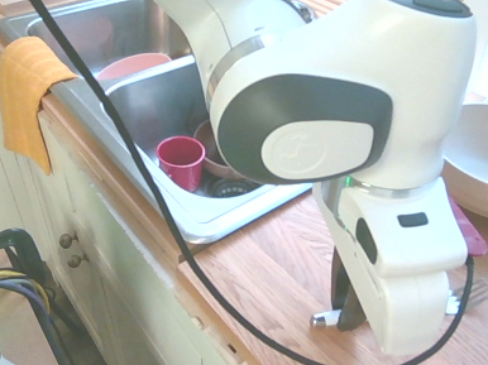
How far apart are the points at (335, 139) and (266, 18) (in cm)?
10.6
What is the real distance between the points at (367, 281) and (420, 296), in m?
0.054
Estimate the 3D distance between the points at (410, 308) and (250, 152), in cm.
16.2
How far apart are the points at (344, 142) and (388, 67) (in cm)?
5.2
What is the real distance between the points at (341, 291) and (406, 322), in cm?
15.0
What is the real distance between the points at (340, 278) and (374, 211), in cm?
15.8
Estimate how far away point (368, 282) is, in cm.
39.0
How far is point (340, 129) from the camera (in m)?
0.295
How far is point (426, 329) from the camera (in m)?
0.353
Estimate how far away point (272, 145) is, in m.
0.300
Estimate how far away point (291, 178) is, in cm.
31.4
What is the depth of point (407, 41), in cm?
29.2
